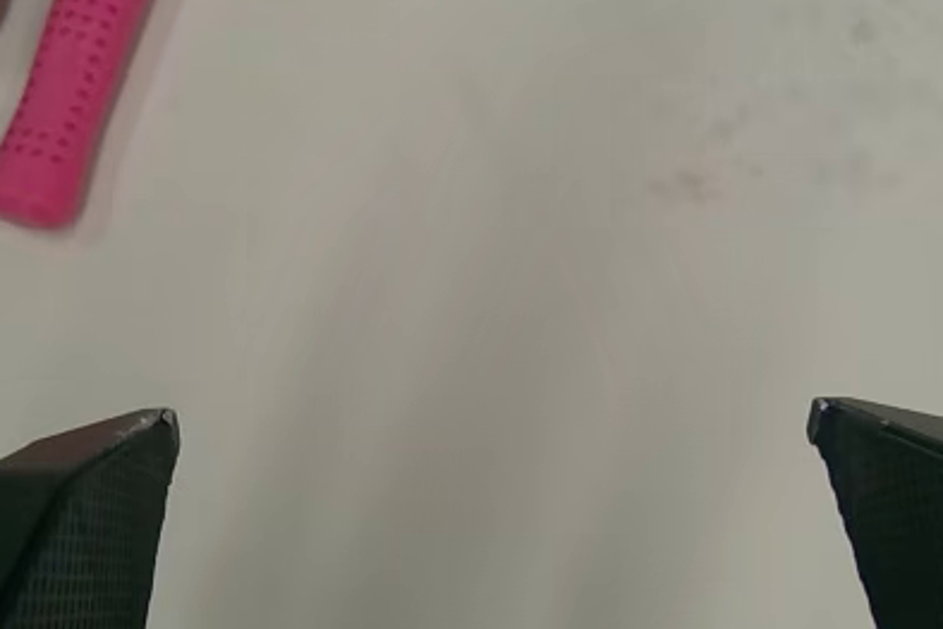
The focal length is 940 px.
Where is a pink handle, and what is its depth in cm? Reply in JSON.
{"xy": [34, 180], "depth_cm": 22.7}
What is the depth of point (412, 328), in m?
0.238
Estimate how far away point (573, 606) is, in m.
0.222
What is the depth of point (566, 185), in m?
0.247
